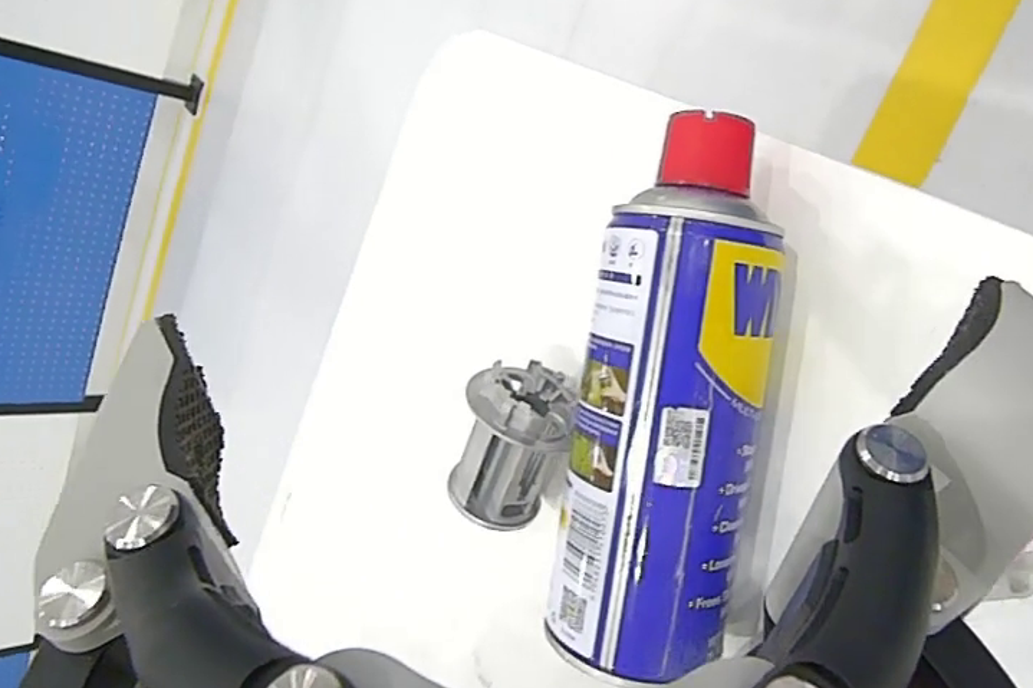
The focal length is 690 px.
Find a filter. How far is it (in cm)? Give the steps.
Pixel: (506, 450)
Edges: (496, 528), (527, 365)
Span in pixels = sqrt((527 - 496)^2 + (528 - 365)^2) = 166 px
Real span: about 7.2 cm
Distance = focal length * real span / span in pixels = 690 * 7.2 / 166 = 29.9 cm
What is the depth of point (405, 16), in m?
1.73
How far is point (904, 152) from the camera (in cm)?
92.5
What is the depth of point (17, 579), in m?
2.95
